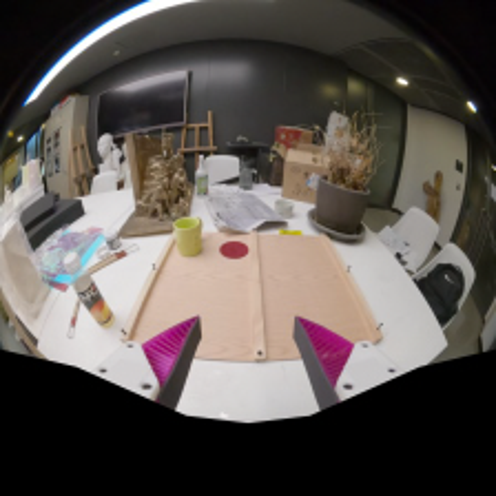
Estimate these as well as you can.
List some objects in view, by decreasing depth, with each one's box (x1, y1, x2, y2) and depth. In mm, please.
- cardboard box: [275, 126, 312, 151], 1925 mm
- white chair: [204, 155, 239, 186], 1771 mm
- white chair: [91, 170, 117, 195], 1528 mm
- cardboard box: [281, 146, 328, 204], 920 mm
- newspaper: [206, 190, 286, 232], 827 mm
- white cup: [275, 199, 294, 219], 801 mm
- potted dried plant: [314, 113, 381, 235], 653 mm
- wooden board: [120, 213, 173, 239], 638 mm
- dark red disc: [219, 241, 248, 259], 608 mm
- yellow-green mug: [173, 217, 202, 257], 513 mm
- wooden board: [126, 232, 381, 361], 420 mm

